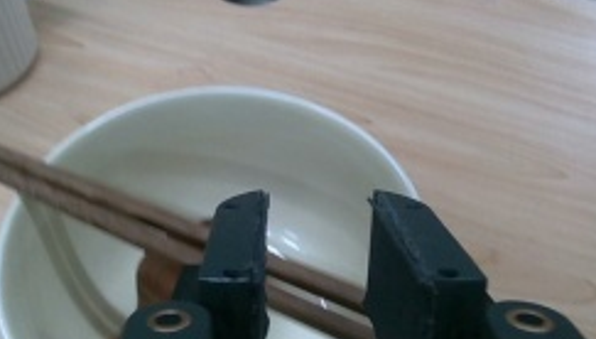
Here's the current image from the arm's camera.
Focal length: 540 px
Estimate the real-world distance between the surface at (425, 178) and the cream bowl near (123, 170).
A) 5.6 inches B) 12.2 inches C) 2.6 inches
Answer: A
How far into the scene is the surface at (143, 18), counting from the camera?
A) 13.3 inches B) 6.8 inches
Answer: A
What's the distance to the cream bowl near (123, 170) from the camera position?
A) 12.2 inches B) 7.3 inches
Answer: B
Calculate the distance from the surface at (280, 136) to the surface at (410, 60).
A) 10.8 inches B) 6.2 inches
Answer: B
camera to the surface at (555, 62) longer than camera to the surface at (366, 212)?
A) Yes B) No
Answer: A
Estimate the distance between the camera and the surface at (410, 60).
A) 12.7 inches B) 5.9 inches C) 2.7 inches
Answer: A
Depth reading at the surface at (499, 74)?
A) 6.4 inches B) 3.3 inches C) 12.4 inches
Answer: C
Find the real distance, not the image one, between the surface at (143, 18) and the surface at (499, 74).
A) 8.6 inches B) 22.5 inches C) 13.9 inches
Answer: A
